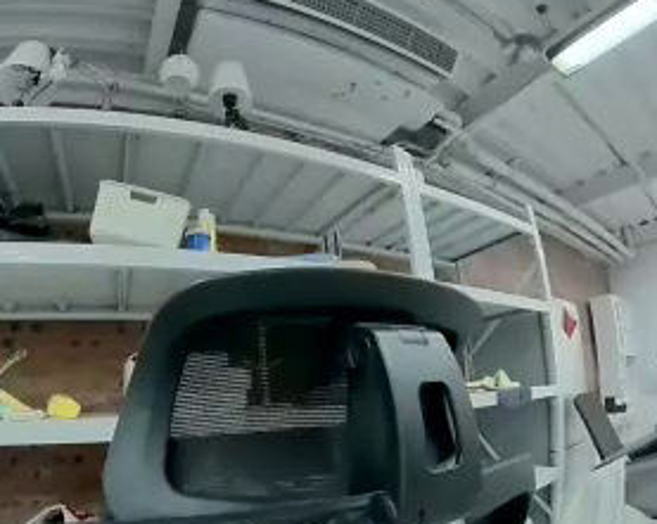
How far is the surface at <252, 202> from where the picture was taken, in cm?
147.9

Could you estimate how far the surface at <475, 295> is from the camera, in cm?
145.4

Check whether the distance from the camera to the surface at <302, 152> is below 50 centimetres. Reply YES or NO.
NO.

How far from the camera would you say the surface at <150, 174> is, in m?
1.172

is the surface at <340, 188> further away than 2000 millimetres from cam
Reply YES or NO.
NO.

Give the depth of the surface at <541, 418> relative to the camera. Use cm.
174.9

